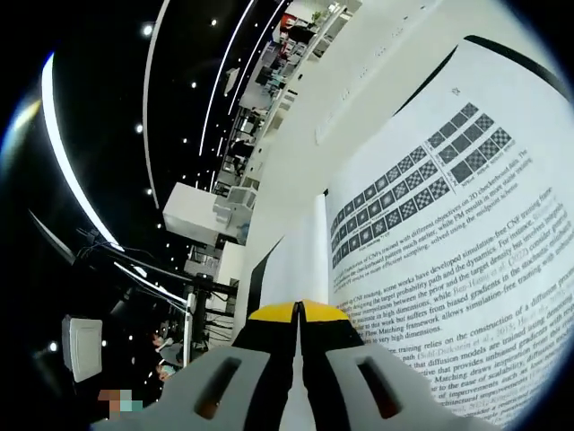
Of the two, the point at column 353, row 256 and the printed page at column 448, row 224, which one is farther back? The point at column 353, row 256.
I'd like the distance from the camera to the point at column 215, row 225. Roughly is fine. About 3.97 metres.
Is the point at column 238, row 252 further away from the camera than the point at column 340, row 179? Yes.
